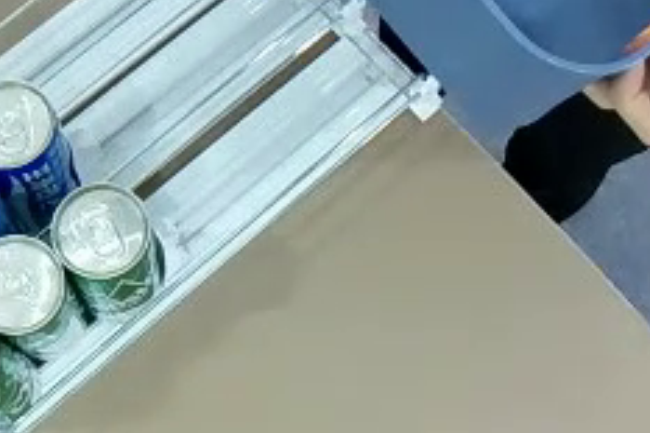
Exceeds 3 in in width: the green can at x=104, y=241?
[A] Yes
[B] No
[B]
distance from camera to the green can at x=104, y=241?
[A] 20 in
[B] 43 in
[A]
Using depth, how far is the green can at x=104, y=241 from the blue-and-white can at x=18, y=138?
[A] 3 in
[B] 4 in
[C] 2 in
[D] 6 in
[A]
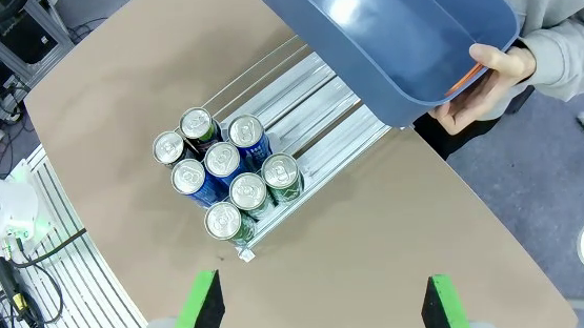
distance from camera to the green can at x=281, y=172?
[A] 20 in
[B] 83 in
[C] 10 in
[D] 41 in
[A]
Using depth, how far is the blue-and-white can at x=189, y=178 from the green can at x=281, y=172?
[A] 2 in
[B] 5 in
[B]
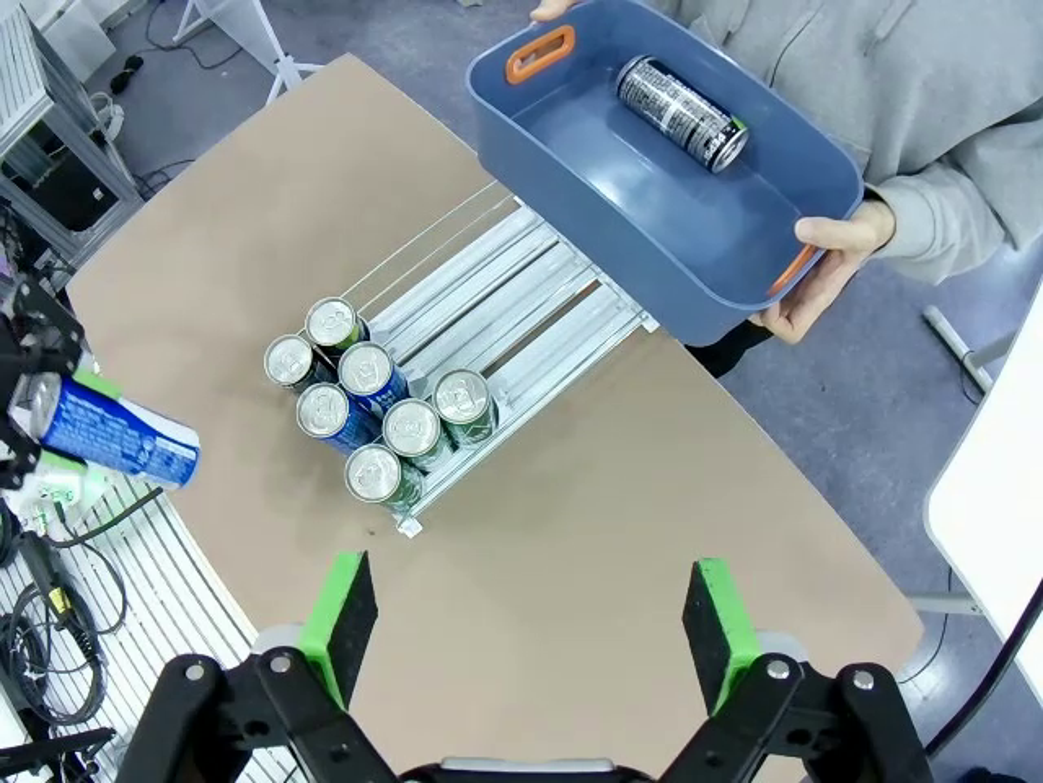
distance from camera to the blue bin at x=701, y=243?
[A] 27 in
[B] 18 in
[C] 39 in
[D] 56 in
[B]
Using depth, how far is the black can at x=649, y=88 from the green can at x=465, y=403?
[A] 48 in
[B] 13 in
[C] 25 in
[B]
